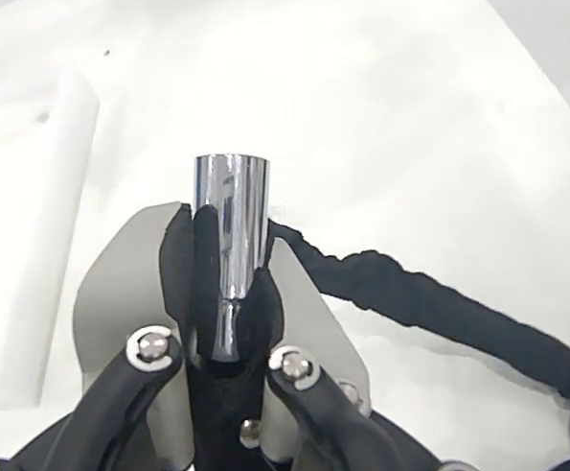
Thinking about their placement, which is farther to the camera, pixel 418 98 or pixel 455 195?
pixel 418 98

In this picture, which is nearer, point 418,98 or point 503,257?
point 503,257

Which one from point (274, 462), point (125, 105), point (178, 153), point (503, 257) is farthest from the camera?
point (125, 105)

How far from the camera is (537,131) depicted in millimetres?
337

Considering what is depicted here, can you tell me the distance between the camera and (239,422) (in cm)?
11.2

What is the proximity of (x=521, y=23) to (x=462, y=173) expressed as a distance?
45.78 inches

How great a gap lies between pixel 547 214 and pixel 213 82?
292mm

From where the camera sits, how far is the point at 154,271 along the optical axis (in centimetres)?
10.1

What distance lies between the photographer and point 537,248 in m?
0.293

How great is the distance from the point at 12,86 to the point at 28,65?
106 mm

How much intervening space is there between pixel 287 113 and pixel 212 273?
297 millimetres

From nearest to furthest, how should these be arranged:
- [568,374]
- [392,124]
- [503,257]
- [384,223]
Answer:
1. [568,374]
2. [503,257]
3. [384,223]
4. [392,124]

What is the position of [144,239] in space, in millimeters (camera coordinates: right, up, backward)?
(-35, -1, -110)

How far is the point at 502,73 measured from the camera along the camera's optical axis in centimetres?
37.0

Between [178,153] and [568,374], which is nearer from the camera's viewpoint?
[568,374]

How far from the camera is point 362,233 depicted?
319 millimetres

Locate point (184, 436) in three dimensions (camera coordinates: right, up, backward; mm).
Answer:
(-21, -42, -93)

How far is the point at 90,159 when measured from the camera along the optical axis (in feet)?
1.331

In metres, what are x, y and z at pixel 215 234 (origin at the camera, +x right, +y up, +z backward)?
(-0.018, 0.000, -0.117)

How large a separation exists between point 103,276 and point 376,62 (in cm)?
35.9

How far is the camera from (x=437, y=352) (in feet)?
0.884

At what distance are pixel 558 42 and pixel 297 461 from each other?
4.600ft

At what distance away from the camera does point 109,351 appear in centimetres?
9.1
